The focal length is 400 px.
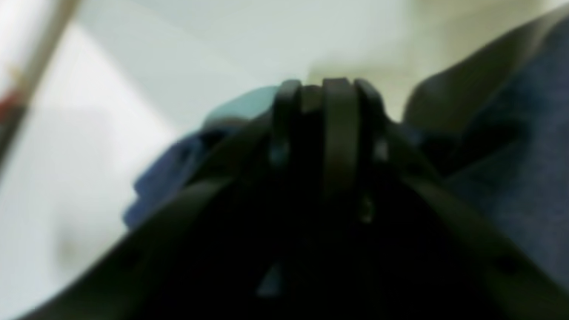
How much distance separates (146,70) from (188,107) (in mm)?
17

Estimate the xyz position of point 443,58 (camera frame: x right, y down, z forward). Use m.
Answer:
(0.051, -0.032, 0.122)

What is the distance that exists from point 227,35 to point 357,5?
4.1cm

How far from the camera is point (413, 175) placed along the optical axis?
0.278 ft

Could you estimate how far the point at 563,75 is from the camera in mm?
116

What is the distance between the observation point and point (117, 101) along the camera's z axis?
0.124 m

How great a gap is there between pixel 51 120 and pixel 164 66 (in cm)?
3.6

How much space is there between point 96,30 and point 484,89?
12.1 cm

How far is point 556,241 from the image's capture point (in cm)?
11.2

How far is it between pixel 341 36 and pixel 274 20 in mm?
21

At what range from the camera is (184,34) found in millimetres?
123

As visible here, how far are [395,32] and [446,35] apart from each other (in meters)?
0.017

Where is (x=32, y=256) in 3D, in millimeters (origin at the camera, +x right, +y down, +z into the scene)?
(-72, 27, 126)

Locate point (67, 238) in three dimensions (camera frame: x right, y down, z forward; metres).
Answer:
(-0.062, 0.022, 0.125)

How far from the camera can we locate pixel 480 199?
111 millimetres

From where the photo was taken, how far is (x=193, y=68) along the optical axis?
0.404ft

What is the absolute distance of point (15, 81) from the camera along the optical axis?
4.92 inches

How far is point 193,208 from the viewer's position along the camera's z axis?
0.076 meters
